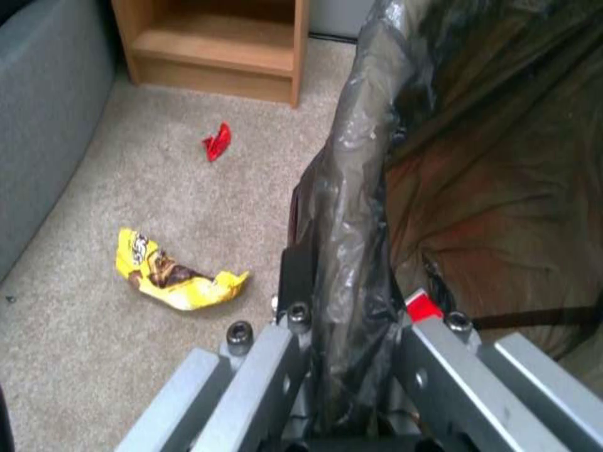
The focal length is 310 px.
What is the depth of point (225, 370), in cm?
9.1
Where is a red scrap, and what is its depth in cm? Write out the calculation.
Pixel: (217, 141)
Endpoints: (206, 153), (230, 131)
Apparent size = √((230 − 206)² + (153 − 131)²) = 33 px
True size ≈ 6.6 cm
Depth = focal length × true size / apparent size = 310 × 6.6 / 33 = 62.0 cm
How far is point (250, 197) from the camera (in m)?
0.57
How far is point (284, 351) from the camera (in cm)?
8.7
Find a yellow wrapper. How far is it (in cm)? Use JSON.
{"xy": [169, 273], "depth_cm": 42.4}
